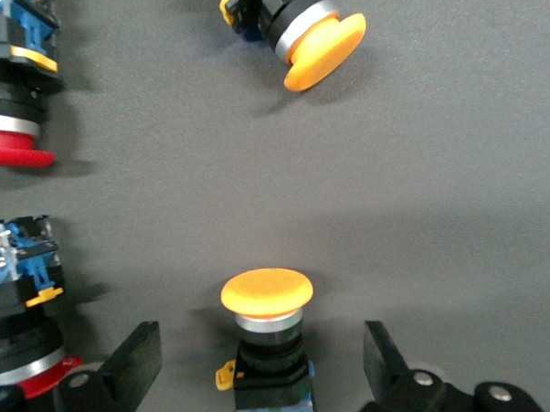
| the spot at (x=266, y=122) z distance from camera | 0.161 metres |
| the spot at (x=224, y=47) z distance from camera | 0.157 metres |
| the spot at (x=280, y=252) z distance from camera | 0.168 metres |
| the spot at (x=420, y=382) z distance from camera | 0.101 metres |
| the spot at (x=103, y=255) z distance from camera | 0.167 metres |
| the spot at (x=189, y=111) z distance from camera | 0.160 metres |
